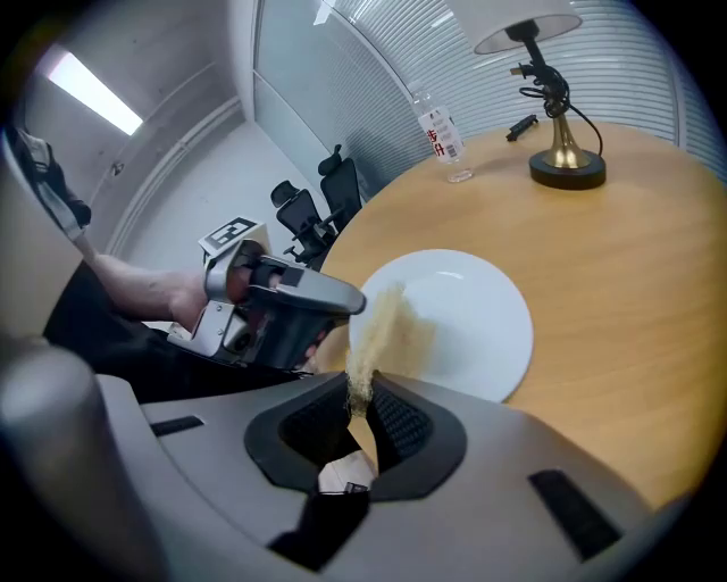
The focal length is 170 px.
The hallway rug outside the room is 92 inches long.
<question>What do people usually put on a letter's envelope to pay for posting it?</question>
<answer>A postage stamp</answer>
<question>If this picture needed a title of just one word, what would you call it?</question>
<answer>Dishwashing</answer>
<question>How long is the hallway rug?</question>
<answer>The hallway rug is 92 inches long.</answer>
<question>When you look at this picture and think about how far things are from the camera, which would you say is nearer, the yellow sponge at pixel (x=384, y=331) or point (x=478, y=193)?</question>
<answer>the yellow sponge at pixel (x=384, y=331)</answer>
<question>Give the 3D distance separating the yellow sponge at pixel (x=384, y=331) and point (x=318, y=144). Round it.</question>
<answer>~206cm</answer>
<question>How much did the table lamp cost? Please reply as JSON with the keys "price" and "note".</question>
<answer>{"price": null, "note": "The photo can't show what the lamp cost."}</answer>
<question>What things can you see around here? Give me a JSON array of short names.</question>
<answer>["table", "plate", "lamp", "plastic bottle", "office chairs", "window blinds", "ceiling light", "grippers", "yellowish spongy item", "person's arm"]</answer>
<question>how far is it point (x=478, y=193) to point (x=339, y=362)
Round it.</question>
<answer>~36cm</answer>
